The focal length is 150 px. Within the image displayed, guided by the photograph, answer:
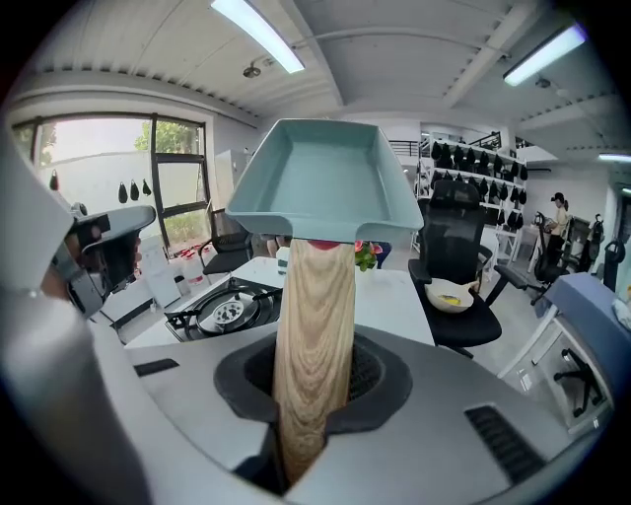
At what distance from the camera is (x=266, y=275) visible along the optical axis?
0.588 metres

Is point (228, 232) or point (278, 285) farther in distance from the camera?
point (228, 232)

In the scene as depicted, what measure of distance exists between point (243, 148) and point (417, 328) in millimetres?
3889

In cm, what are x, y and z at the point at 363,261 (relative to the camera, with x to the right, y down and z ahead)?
(14.2, 3.9, 43.6)

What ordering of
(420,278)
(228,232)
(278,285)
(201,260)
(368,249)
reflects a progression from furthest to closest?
(228,232), (201,260), (420,278), (278,285), (368,249)

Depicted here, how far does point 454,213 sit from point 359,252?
96.9 centimetres

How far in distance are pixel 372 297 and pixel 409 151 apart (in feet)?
21.209

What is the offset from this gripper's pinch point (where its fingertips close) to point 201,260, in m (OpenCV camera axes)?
(-1.247, 0.079, 1.316)

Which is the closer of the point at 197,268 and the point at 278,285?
the point at 278,285

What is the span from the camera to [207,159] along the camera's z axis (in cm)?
221.4

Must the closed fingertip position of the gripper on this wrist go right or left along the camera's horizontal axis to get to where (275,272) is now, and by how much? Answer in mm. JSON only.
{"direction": "left", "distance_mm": 159}

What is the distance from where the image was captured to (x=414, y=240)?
261.4cm

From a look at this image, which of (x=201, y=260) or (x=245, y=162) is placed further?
(x=245, y=162)

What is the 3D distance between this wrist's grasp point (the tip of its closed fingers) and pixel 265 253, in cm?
284.6

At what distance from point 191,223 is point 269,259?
108.33 inches

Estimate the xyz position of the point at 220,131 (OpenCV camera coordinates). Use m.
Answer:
(-1.802, -2.219, 2.130)

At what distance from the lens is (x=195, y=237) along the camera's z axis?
2486 millimetres

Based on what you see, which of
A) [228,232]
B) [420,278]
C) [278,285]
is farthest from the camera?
[228,232]

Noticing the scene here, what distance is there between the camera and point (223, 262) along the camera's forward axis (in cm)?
155.8

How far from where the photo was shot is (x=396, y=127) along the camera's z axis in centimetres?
400.2

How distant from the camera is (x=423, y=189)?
7.333 ft

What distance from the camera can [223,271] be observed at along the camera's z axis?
142.1 centimetres

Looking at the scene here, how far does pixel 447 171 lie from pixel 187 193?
4375mm

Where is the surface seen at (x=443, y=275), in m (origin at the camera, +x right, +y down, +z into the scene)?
(0.924, 0.194, 0.893)

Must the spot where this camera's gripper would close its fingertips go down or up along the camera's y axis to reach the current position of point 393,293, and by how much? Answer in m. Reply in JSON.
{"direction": "down", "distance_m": 0.094}

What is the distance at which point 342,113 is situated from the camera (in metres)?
2.329

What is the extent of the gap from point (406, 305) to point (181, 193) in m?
3.380
